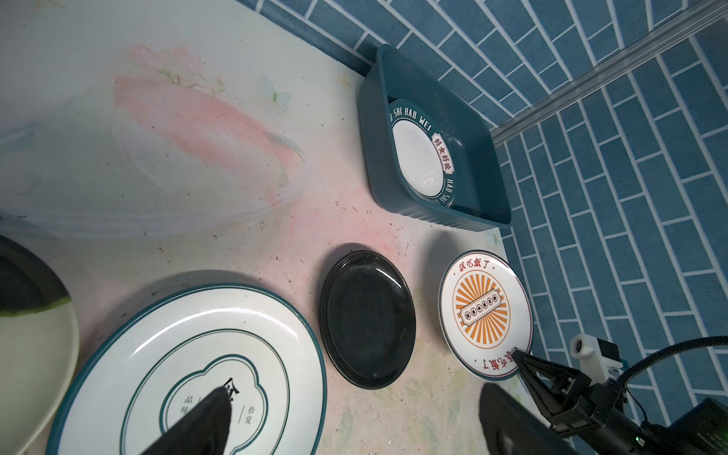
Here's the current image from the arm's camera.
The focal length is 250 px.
How far from the camera would you say the surface at (474,200) is in meters? roughly 0.570 m
Depth comparison between the surface at (251,389) and the surface at (439,220): which is farther? the surface at (439,220)
how far away is the surface at (474,200) from the surface at (259,116)
Measure in meters. roughly 0.468 m
How long would a straight line from the surface at (176,243) to the surface at (439,220) be in meters? roughly 0.373 m
As seen in the photo, which lies farther from the camera: the surface at (176,243) or the surface at (409,381)? the surface at (409,381)
